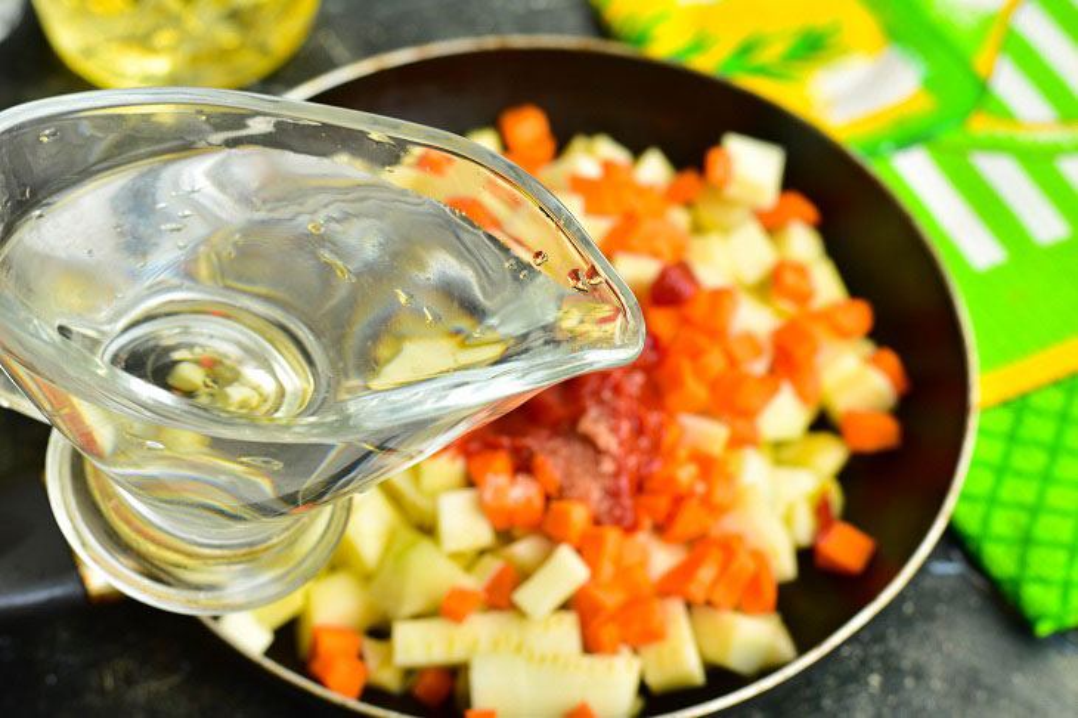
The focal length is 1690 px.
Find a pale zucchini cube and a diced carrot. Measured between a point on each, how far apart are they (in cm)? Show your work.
Pale zucchini cube: at (482, 637), depth ≈ 42.8 cm
Diced carrot: at (789, 210), depth ≈ 51.4 cm
Offset across the image ≈ 14.7 cm
Depth offset = 51.4 − 42.8 = 8.6 cm
Straight-line distance = √(offset across the image² + depth offset²) = √(14.7² + 8.6²) = 17.0 cm
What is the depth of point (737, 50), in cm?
58.1
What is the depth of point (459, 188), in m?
0.374
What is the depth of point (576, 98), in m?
0.525
